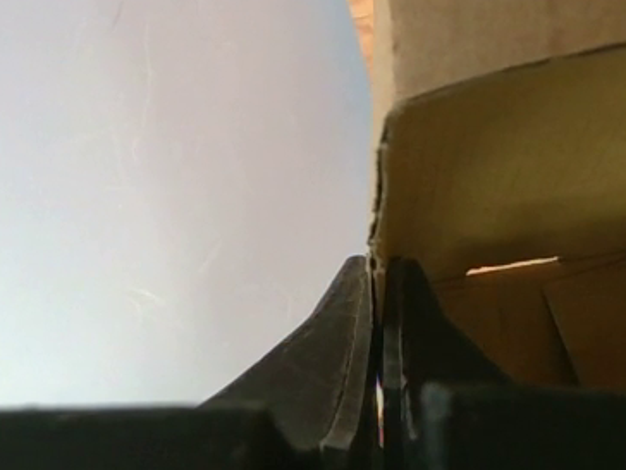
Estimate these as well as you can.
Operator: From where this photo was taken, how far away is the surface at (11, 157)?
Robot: 63.9cm.
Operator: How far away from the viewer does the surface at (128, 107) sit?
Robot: 64.1cm.
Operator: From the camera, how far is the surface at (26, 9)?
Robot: 62.2cm.
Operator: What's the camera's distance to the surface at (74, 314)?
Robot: 66.4cm.
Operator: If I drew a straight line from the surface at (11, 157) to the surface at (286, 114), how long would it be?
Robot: 23.3cm.
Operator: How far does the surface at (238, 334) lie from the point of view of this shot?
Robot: 68.0cm.
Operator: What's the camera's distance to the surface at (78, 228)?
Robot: 65.3cm.
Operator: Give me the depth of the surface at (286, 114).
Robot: 65.3cm.
